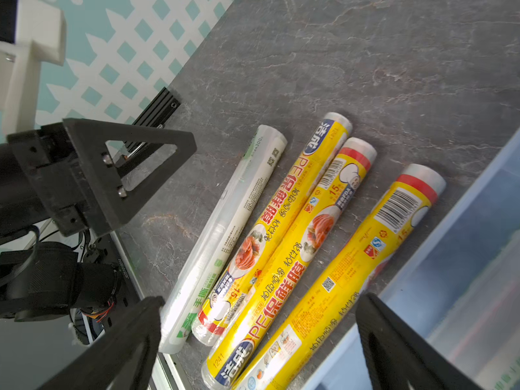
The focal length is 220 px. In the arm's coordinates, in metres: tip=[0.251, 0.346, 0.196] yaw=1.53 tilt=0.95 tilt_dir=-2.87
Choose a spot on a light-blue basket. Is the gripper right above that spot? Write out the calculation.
Light-blue basket: pixel (489, 219)
Spot straight below the gripper: (315, 303)
Gap right in the image ≈ 0.169 m
Gap up in the image ≈ 0.073 m
Image right, in the arm's axes = (cos(yaw), sin(yaw)) = (cos(1.53), sin(1.53)) = (0.041, 0.999)
Image up, in the arm's axes = (-sin(yaw), cos(yaw)) = (-0.999, 0.041)
Move = gap right · image right + gap up · image up = 0.169 · (0.041, 0.999) + 0.073 · (-0.999, 0.041) = (-0.066, 0.172) m
Target = tip + move = (0.251, 0.346) + (-0.066, 0.172) = (0.185, 0.518) m
Distance to move = √((-0.066)² + 0.172²) = 0.184 m
Lined up (within 0.02 m)? 0.184 ≥ 0.02, so no
